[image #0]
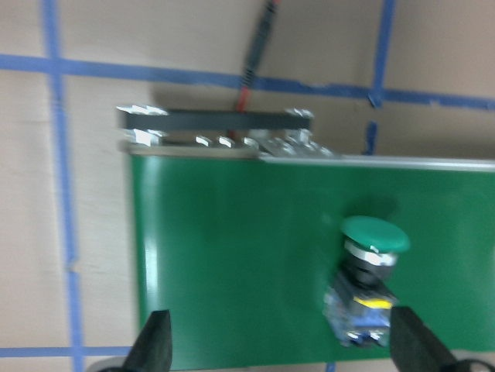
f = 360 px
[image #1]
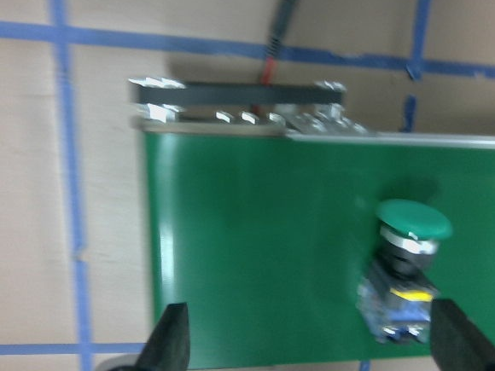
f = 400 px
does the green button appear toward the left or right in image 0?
right
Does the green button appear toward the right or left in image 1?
right
